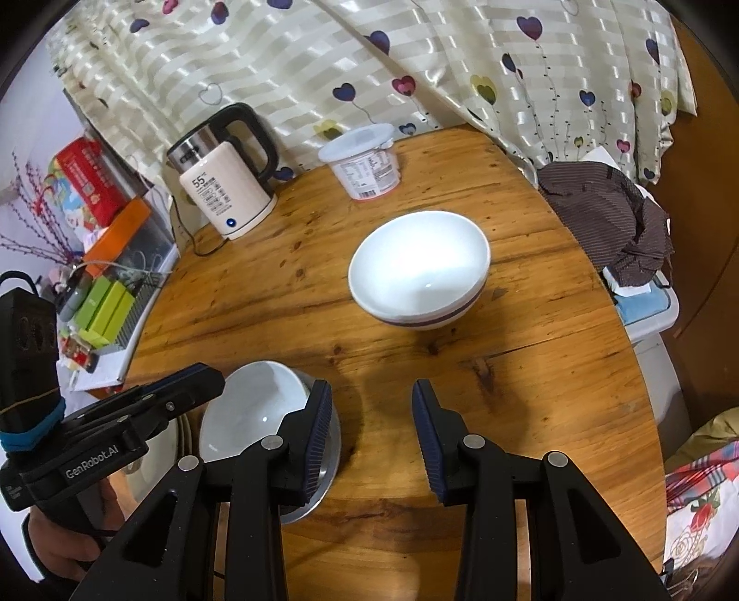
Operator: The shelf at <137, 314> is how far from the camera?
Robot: approx. 53.9 cm
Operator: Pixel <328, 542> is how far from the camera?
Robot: approx. 16.3 cm
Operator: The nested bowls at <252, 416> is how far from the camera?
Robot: approx. 21.2 cm
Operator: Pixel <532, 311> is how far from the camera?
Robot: approx. 21.2 cm
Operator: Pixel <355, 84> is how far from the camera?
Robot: approx. 44.7 cm
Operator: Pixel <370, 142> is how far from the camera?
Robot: approx. 32.5 cm
